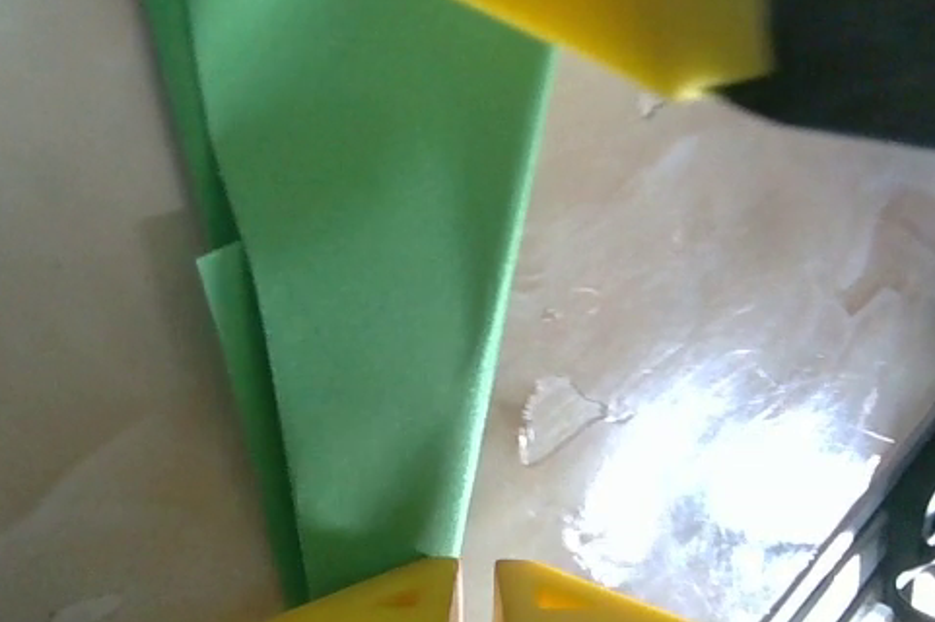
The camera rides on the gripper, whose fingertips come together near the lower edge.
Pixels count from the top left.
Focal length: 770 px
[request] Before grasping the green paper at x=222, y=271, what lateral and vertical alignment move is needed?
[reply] Move 0.024 meters to the left and 0.045 meters up.
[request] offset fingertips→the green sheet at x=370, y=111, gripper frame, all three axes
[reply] 0.011 meters to the left, 0.057 meters up and 0.007 meters forward from the fingertips.
